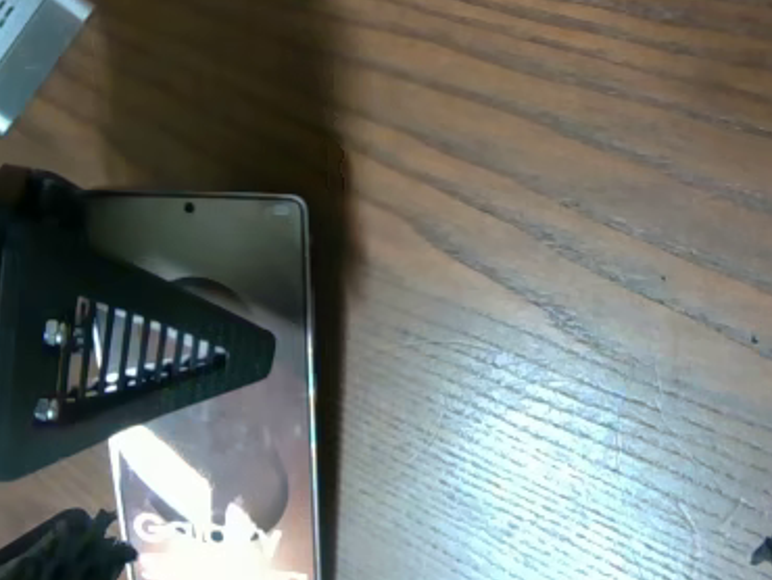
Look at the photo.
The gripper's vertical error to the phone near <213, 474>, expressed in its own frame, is 4 in down.
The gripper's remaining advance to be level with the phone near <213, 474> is 5 in.
